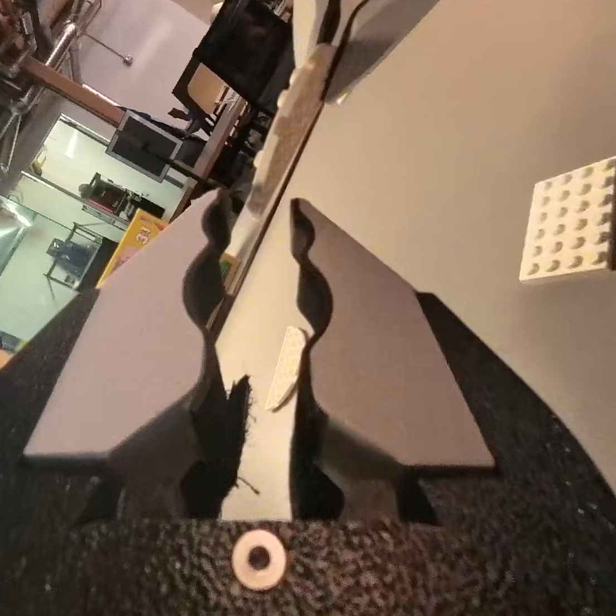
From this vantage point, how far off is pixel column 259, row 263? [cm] 50.1
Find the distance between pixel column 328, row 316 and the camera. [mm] 93
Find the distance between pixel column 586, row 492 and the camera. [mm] 69
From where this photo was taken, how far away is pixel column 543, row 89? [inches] 9.2
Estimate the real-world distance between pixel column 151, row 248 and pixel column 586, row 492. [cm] 9.0
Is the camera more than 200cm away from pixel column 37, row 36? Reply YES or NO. YES.
